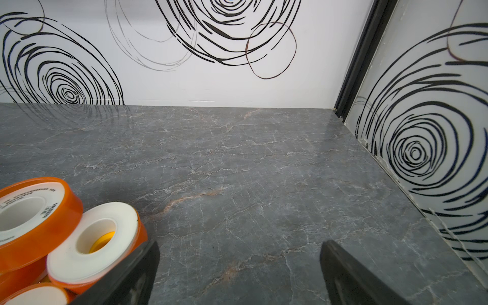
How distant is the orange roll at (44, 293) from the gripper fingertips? 0.181 meters
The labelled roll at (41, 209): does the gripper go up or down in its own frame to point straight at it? down
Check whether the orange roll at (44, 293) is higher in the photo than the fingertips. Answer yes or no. no
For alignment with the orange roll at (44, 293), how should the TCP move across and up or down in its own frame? left 0.164 meters; down 0.075 meters
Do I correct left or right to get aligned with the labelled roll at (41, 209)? left
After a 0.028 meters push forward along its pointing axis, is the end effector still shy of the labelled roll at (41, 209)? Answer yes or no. yes
